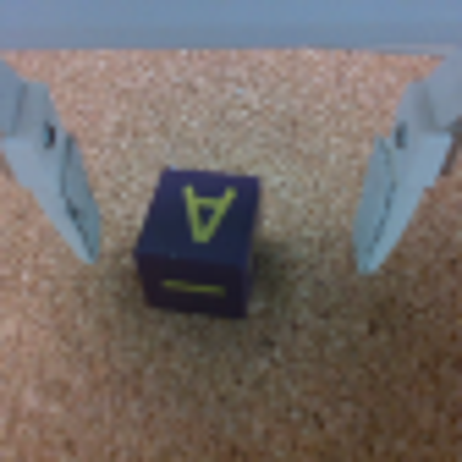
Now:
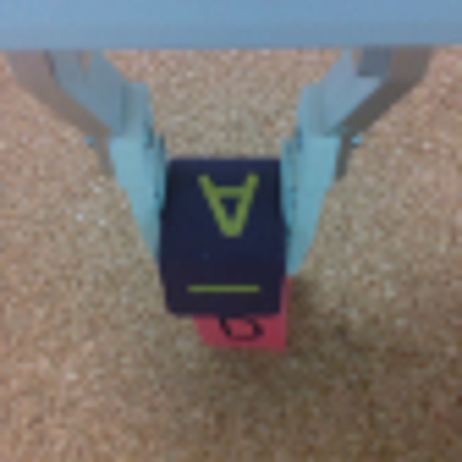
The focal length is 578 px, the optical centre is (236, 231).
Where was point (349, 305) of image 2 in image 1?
out of view
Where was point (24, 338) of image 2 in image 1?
out of view
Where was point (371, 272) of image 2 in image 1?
out of view
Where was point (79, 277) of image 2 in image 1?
out of view
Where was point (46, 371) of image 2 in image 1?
out of view
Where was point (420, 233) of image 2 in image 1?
out of view
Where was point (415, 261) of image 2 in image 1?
out of view
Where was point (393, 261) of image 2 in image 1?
out of view
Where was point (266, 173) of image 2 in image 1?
moved
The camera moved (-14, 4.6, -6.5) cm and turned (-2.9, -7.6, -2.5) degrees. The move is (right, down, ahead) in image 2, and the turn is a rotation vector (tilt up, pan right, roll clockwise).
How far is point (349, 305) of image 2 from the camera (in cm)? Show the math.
Match in image 1: out of view, so can't triangulate
Depth by eye: about 24.1 cm
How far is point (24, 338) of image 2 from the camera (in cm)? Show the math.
Match in image 1: out of view, so can't triangulate
Depth by eye: about 25.1 cm
